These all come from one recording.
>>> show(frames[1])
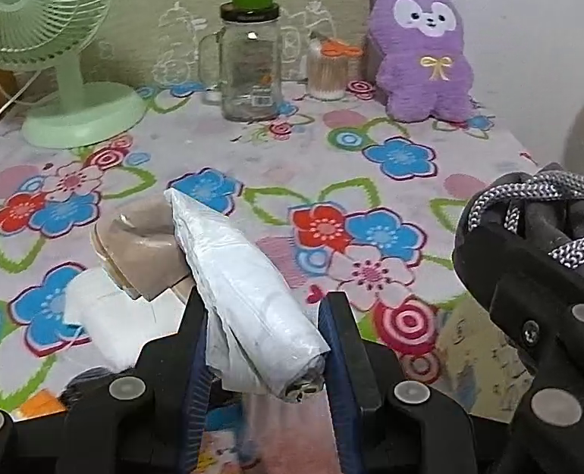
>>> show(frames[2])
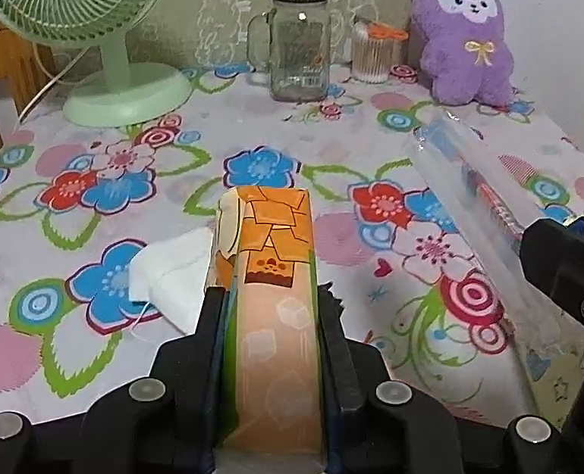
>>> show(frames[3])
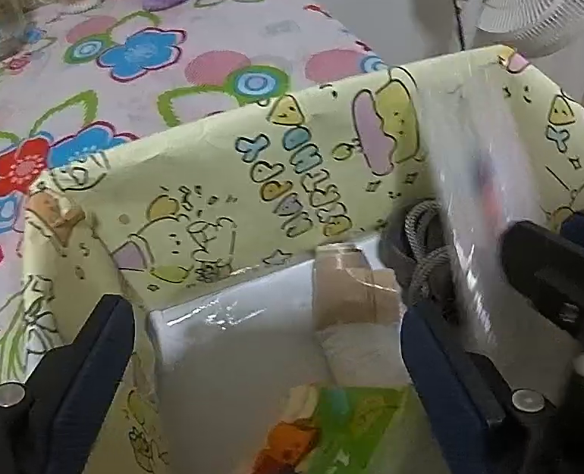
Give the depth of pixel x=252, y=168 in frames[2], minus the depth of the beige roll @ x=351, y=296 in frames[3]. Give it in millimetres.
265
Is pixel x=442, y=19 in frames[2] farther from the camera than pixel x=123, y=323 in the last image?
Yes
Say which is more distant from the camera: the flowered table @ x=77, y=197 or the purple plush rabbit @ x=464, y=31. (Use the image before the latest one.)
purple plush rabbit
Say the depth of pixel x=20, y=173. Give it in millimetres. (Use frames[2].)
444
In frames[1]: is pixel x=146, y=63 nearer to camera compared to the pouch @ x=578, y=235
No
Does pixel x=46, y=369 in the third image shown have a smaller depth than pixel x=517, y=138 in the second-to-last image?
Yes
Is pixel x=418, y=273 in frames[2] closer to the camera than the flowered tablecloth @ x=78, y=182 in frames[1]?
Yes
